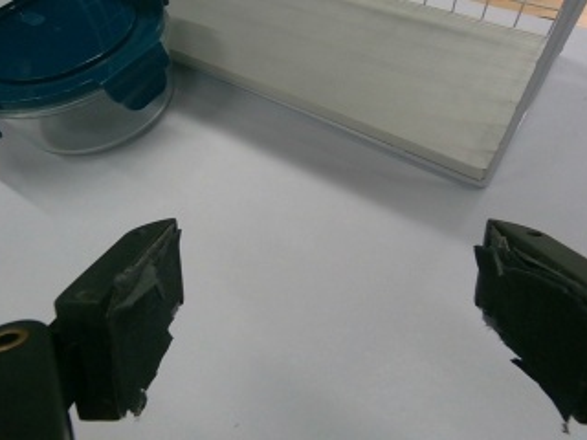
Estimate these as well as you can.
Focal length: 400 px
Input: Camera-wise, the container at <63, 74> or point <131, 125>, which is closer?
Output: container at <63, 74>
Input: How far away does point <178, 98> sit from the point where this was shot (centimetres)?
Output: 33.0
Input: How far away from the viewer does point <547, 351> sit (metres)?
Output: 0.075
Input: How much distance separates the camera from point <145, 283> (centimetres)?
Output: 7.5
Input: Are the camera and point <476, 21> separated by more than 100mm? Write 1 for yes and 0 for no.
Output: 1
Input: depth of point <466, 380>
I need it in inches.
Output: 7.5
